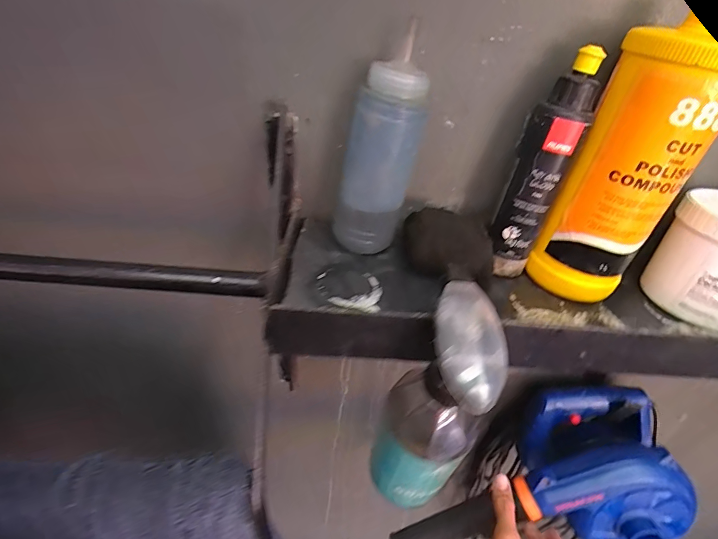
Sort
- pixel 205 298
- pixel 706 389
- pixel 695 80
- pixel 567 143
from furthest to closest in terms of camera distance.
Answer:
pixel 706 389, pixel 205 298, pixel 567 143, pixel 695 80

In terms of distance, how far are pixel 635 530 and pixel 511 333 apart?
0.37 metres

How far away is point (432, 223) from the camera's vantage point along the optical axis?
0.34m

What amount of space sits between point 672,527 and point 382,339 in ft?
1.53

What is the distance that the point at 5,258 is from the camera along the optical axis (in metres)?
0.29

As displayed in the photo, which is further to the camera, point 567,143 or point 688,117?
point 567,143

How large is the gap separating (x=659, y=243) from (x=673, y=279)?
4.6cm

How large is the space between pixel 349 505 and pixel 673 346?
0.72 meters

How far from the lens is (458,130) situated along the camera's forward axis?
0.35 metres

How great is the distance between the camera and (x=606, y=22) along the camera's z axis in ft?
1.01

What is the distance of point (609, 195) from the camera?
0.30 metres

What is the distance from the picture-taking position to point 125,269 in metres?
0.30

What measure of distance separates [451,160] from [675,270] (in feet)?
0.73

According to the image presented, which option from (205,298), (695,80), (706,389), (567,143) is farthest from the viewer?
(706,389)

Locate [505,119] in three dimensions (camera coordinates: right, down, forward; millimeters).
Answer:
(131, -134, 353)

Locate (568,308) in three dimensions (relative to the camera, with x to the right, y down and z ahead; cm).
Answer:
(18.5, 3.5, 34.9)

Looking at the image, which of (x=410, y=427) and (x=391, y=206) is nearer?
(x=410, y=427)

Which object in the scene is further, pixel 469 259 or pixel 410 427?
pixel 469 259

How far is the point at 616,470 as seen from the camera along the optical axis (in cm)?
45.3

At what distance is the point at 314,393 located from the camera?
1.875 ft

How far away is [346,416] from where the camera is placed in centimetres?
60.6

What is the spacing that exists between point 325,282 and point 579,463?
0.39 meters

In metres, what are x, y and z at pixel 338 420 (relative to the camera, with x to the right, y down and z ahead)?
(-0.031, 0.234, 0.613)
